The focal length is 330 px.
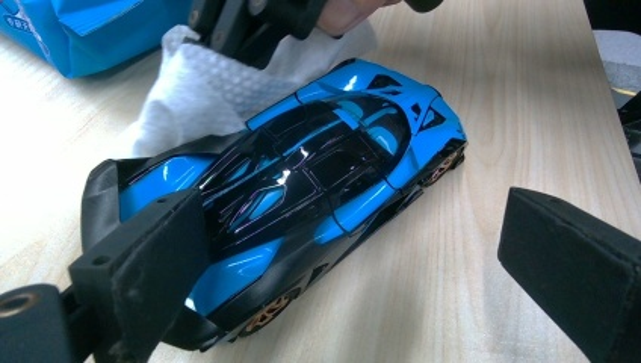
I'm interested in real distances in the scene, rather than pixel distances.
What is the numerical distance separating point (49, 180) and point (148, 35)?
0.086 m

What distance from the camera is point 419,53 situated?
0.198 m

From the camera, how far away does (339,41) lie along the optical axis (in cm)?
14.5

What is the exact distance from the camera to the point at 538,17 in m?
0.230

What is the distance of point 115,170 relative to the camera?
0.325 ft

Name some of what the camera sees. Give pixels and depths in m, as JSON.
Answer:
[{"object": "toy car", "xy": [303, 188], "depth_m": 0.105}]

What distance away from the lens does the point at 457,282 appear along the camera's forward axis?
122mm

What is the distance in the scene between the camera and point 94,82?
6.60 inches

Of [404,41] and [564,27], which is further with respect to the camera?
[564,27]

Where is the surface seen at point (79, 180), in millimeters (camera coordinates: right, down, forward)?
(-101, -1, 136)

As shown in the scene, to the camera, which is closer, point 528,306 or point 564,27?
point 528,306

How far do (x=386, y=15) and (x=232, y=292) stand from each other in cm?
20.2

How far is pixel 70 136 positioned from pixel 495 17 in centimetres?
26.4

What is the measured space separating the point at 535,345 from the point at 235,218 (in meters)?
0.111

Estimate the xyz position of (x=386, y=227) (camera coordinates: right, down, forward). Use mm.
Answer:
(26, 18, 133)

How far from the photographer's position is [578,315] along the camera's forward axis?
0.069m

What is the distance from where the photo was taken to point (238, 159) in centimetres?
10.9

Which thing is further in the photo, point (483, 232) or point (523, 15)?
point (523, 15)
